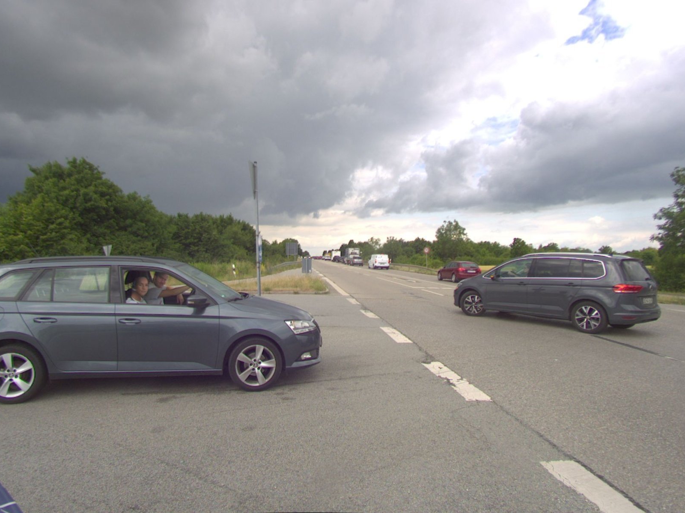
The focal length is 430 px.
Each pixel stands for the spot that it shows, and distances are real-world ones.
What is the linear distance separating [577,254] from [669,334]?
234 centimetres

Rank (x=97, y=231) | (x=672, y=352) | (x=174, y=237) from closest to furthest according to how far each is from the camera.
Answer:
(x=672, y=352) < (x=97, y=231) < (x=174, y=237)

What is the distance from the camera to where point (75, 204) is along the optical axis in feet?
105

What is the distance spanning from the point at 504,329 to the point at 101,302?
7.83 m

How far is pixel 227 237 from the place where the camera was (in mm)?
46574

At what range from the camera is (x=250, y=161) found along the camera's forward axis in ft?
27.4

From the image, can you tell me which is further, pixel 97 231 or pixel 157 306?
pixel 97 231

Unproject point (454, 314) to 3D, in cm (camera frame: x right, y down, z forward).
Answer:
(294, 150, 1160)

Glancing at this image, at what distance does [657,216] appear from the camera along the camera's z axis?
77.2ft

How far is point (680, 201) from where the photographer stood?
2463 cm

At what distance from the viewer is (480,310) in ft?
37.2

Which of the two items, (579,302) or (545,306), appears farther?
(545,306)

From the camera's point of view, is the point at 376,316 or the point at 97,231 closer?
the point at 376,316

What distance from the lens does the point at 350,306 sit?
12.9 metres

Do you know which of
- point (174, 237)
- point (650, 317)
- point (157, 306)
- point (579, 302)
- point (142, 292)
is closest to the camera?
point (142, 292)

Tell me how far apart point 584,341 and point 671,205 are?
2019 cm

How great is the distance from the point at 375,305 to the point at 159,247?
29391 mm

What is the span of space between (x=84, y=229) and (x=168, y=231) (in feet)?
25.9

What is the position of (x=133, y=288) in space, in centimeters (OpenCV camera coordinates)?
(-240, 36, 475)

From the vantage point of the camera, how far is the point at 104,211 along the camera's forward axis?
33633mm

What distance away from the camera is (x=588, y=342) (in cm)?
816

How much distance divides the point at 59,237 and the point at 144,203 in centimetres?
794

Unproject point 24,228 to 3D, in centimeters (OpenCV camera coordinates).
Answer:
(-2232, -191, 2842)
